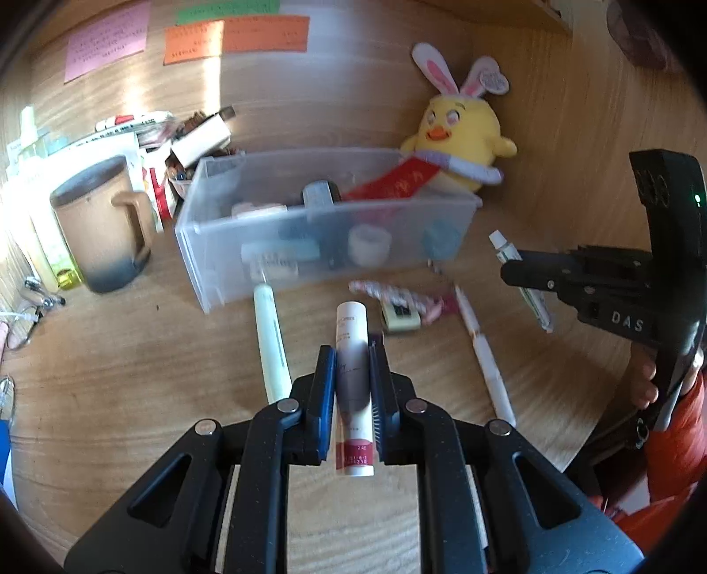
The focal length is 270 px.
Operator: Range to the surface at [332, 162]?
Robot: 30.6 centimetres
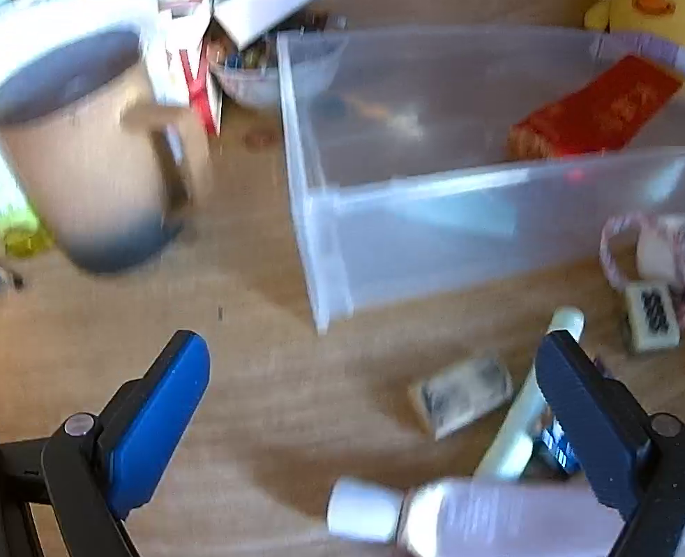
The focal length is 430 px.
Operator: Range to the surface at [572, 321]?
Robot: 17.1 centimetres
